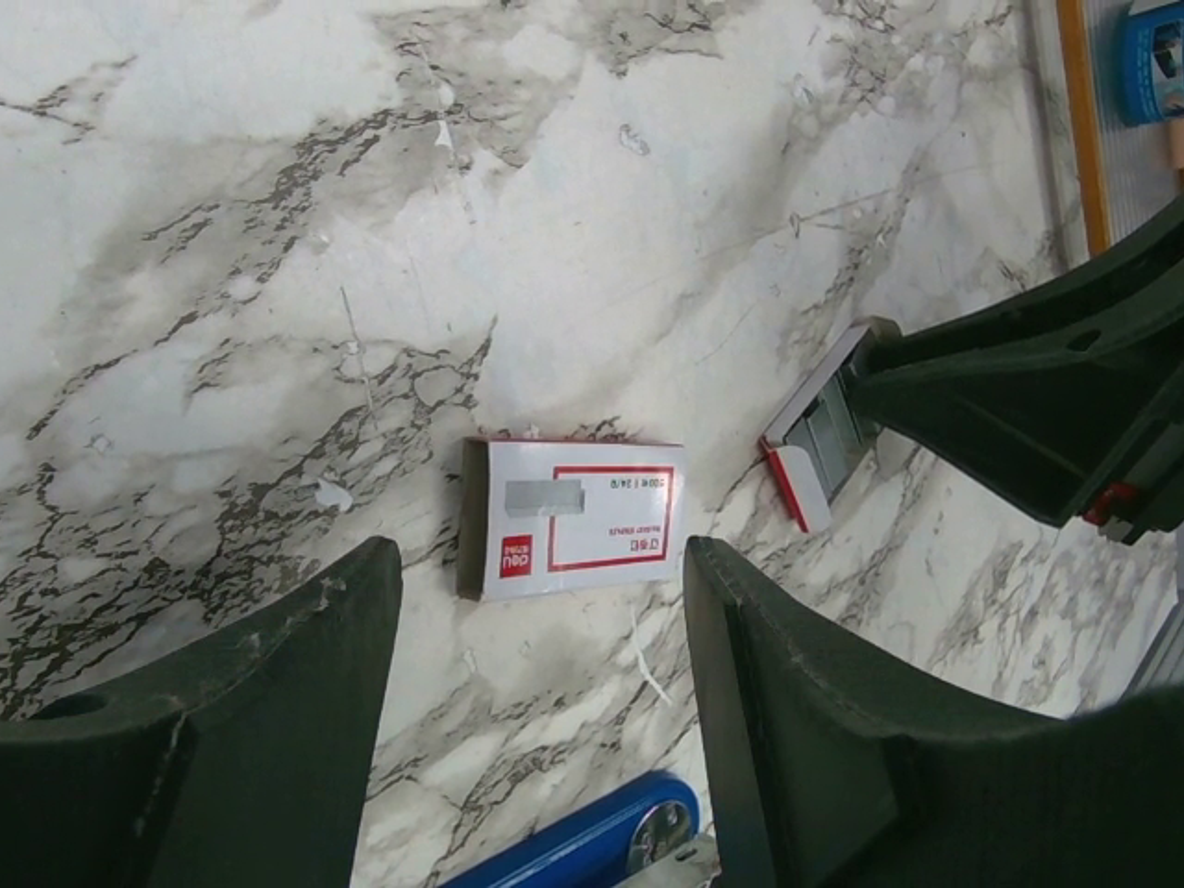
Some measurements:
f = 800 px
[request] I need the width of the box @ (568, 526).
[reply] 38 millimetres
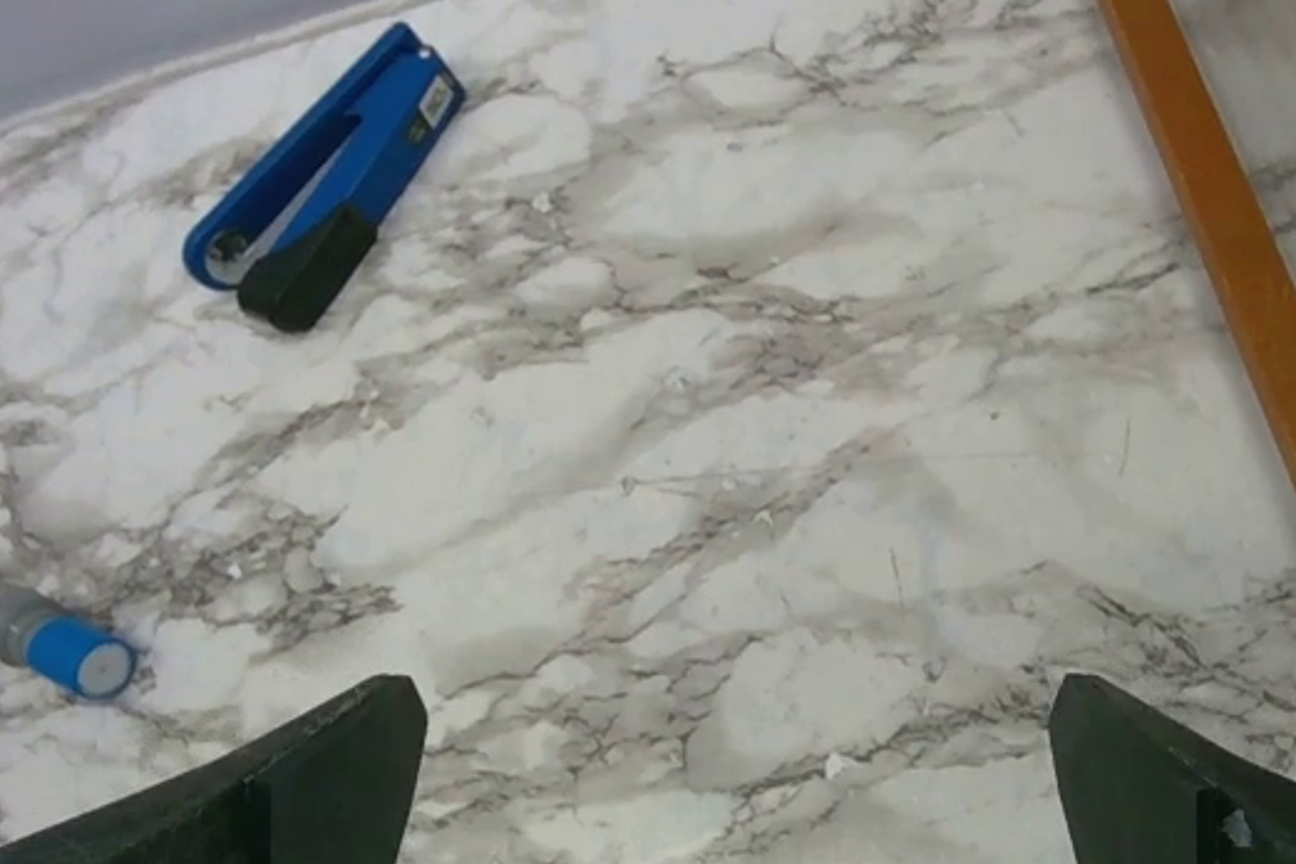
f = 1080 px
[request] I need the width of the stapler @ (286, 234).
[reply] 60 millimetres
